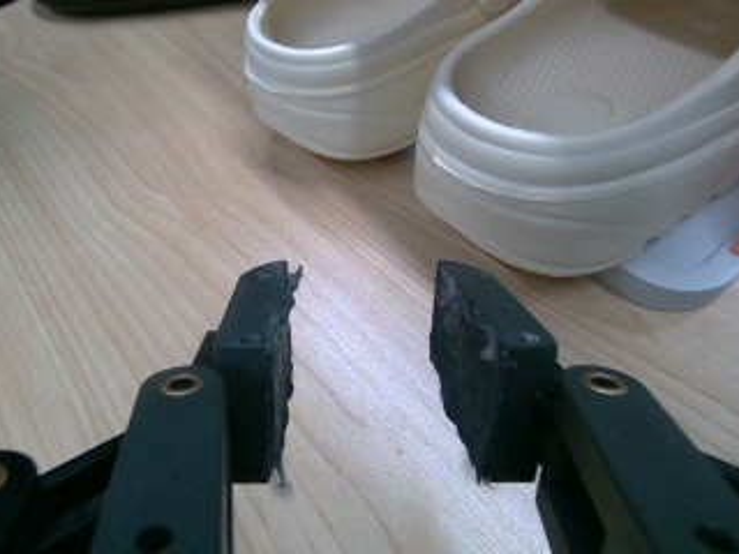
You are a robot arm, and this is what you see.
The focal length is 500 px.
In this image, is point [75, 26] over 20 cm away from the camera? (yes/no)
Yes
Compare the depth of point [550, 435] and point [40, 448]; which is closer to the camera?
point [550, 435]
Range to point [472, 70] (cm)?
17.7
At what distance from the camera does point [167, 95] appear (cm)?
29.1
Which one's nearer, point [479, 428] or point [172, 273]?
point [479, 428]
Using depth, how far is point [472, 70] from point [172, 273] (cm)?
14.4
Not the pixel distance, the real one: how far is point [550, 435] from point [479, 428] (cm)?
1.2
